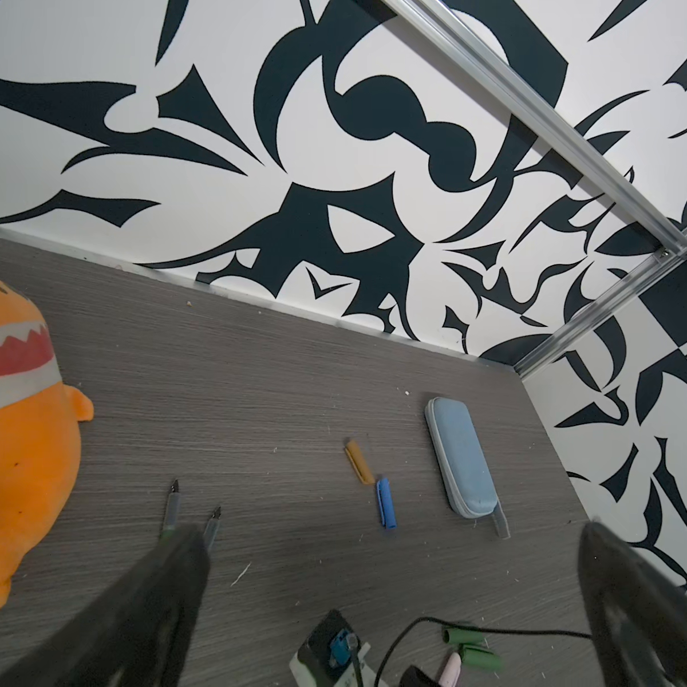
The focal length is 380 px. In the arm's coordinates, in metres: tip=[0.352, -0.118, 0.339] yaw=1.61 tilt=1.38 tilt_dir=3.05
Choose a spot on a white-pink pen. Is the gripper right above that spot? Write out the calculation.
White-pink pen: pixel (454, 656)
Going straight down, the gripper lands: below the image
Error right in the image: about 0.305 m
Error up in the image: about 0.067 m
Image right, in the arm's axes = (cos(yaw), sin(yaw)) = (cos(1.61), sin(1.61)) = (-0.039, 0.999)
Image up, in the arm's axes = (-sin(yaw), cos(yaw)) = (-0.999, -0.039)
Move = error right * image right + error up * image up = 0.305 * (-0.039, 0.999) + 0.067 * (-0.999, -0.039) = (-0.079, 0.302) m
Target = tip + move = (0.352, -0.118) + (-0.079, 0.302) = (0.273, 0.184) m
Length of the move = sqrt((-0.079)^2 + 0.302^2) = 0.312 m
Lined up (within 0.02 m)? 0.312 >= 0.02, so no
